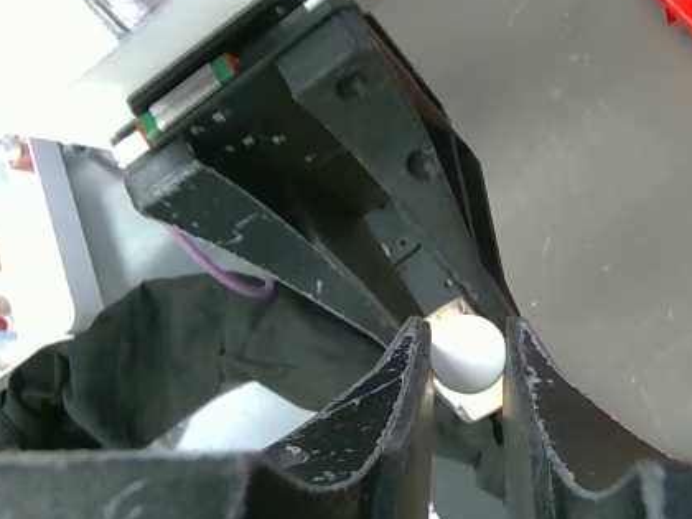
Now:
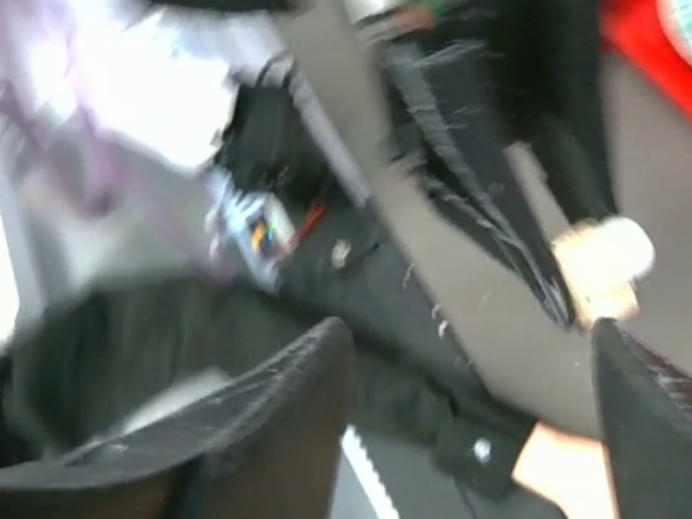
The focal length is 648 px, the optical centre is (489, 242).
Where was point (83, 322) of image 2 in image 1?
[134, 322]
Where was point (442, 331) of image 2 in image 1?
hidden
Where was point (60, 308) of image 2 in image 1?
[111, 310]
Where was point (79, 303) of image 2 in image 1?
[130, 304]
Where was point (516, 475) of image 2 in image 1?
hidden
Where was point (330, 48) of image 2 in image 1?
hidden
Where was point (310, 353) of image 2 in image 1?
on the gripper
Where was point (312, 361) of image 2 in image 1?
on the gripper
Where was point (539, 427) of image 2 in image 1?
hidden
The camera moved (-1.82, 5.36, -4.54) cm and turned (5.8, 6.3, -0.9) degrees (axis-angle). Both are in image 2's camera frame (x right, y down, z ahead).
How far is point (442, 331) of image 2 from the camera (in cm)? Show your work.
Same point in image 1: hidden, so can't triangulate
Depth ≈ 55.0 cm
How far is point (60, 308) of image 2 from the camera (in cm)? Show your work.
Same point in image 1: (111, 310)
Lens distortion: small
With the camera's turn undone = (111, 310) rotated by (-5.8, -6.3, 0.9) degrees = (-1, 378)
Parallax in y = 378 - 308 = 70 px
Pixels from centre = 378 - 242 = 136 px
Depth = (focal length * move down - pixels from centre * move ahead) / parallax = (648 * 5.36 - 136 * (-4.54)) / 70 = (3473.28 - (-617.44)) / 70 = 4090.72 / 70 = 58.4 cm
